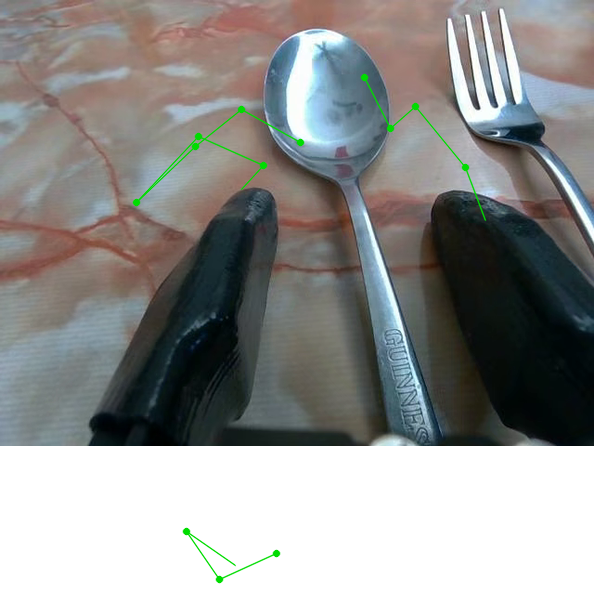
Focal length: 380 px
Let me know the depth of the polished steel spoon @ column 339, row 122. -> roughly 12.4 centimeters
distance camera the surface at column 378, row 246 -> roughly 9.2 centimeters
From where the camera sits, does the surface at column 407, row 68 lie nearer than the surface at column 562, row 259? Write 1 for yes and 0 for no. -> 0
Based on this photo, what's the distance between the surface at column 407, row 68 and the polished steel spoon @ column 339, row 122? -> roughly 4.4 centimeters
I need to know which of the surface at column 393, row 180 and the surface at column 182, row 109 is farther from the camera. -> the surface at column 182, row 109
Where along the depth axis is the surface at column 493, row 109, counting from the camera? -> roughly 12.4 centimeters
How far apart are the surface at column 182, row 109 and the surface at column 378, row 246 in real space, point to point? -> roughly 9.9 centimeters
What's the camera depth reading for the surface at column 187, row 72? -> roughly 16.3 centimeters
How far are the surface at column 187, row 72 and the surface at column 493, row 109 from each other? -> roughly 12.2 centimeters
